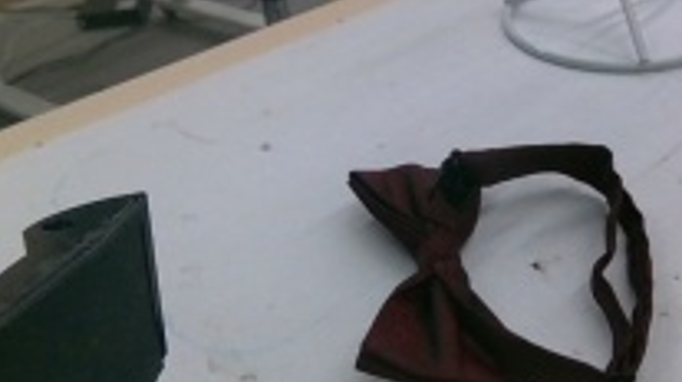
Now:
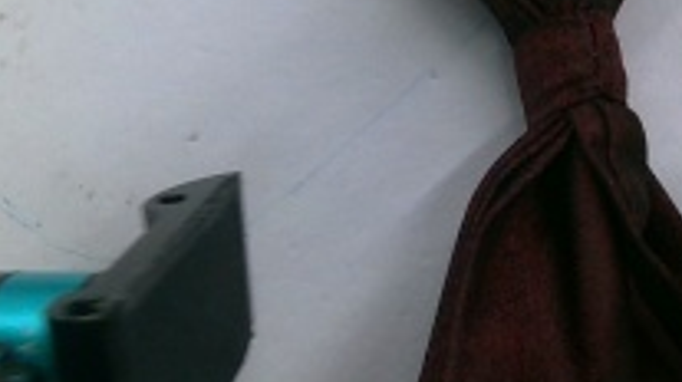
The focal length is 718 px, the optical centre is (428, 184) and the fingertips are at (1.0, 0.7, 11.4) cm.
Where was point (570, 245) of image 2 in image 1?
[430, 305]
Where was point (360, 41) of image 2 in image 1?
[349, 269]
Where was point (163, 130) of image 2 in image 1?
[255, 304]
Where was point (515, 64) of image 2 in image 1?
[414, 259]
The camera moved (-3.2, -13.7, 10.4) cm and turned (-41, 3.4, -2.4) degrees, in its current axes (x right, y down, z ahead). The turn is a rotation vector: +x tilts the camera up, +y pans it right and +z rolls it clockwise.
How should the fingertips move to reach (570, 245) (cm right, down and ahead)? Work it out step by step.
Same point in image 1: (430, 305)
Lens distortion: small
Corrected for the turn = (430, 305) rotated by (41, -3.4, 2.4) degrees = (389, -256)
Disparity in y = -256 - 245 = -501 px
Pixels from centre = -256 - 184 = -440 px
Depth = (focal length · move down - pixels from centre · move ahead) / disparity = (718 · (-13.7) - (-440) · 10.4) / (-501) = (-9836.6 - (-4576)) / (-501) = -5260.6 / (-501) = 10.5 cm
Right of the camera = (x - centre x) · depth / focal length = (570 - 428) · 10.5 / 718 = 2.1 cm
Down from the camera = (y - centre y) · depth / focal length = (245 - 184) · 10.5 / 718 = 0.9 cm
Offset = (right, down, depth) - fingertips = (2.1, 0.9, 10.5) - (1.0, 0.7, 11.4) = (1.1, 0.2, -0.9) cm
Between the fingers? yes
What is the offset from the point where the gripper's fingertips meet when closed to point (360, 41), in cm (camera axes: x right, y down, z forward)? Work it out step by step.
Same point in image 1: (349, 269)
Lens distortion: small
Corrected for the turn = (349, 269) rotated by (41, -3.4, 2.4) degrees = (291, -313)
Disparity in y = -313 - 41 = -354 px
Pixels from centre = -313 - 184 = -497 px
Depth = (focal length · move down - pixels from centre · move ahead) / disparity = (718 · (-13.7) - (-497) · 10.4) / (-354) = (-9836.6 - (-5168.8)) / (-354) = -4667.8 / (-354) = 13.2 cm
Right of the camera = (x - centre x) · depth / focal length = (360 - 428) · 13.2 / 718 = -1.3 cm
Down from the camera = (y - centre y) · depth / focal length = (41 - 184) · 13.2 / 718 = -2.6 cm
Offset = (right, down, depth) - fingertips = (-1.3, -2.6, 13.2) - (1.0, 0.7, 11.4) = (-2.3, -3.3, 1.8) cm
Between the fingers? no
